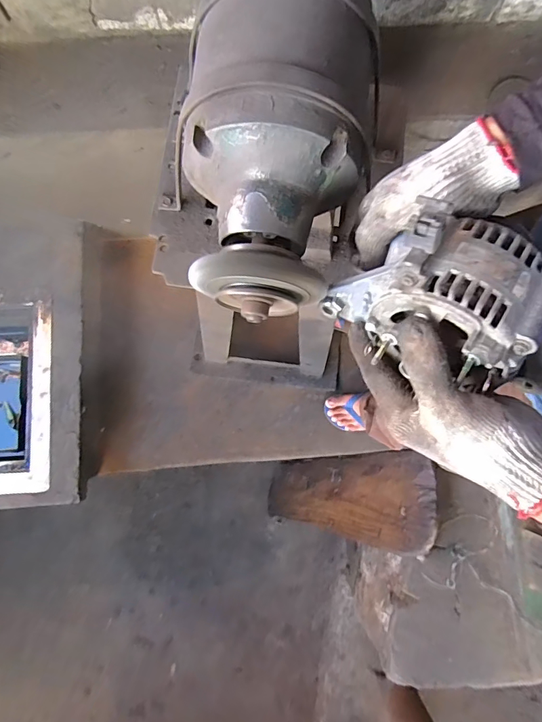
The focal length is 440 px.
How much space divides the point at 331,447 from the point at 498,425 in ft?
3.294

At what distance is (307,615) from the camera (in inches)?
79.34

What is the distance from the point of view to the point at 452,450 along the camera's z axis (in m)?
0.296

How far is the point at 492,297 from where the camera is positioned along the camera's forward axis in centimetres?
28.8

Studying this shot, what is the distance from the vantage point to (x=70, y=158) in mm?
914

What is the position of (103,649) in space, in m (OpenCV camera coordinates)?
(-0.720, 1.232, 1.929)

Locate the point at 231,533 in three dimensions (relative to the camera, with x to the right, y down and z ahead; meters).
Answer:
(-0.181, 0.773, 2.018)

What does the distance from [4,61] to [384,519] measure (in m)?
1.489

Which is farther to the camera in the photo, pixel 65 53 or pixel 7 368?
pixel 7 368

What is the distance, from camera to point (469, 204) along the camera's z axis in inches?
12.74

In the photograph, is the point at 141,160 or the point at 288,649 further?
the point at 288,649

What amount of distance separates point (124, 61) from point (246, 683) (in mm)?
2327

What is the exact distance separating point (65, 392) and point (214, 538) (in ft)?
3.776

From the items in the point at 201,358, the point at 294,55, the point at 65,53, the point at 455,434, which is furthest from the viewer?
the point at 201,358

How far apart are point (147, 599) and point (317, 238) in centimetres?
200.7

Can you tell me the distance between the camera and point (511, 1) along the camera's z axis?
2.672 ft

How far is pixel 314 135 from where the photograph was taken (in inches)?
12.63

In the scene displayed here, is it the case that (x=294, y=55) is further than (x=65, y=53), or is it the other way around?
(x=65, y=53)

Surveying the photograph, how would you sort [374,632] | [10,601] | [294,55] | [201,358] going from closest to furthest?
[294,55] < [201,358] < [374,632] < [10,601]

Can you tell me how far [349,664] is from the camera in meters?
1.942

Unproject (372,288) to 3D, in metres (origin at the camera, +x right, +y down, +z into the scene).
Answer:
(0.078, -0.056, 0.336)

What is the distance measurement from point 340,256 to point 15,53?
2.594 feet

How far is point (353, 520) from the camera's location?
1.487 meters
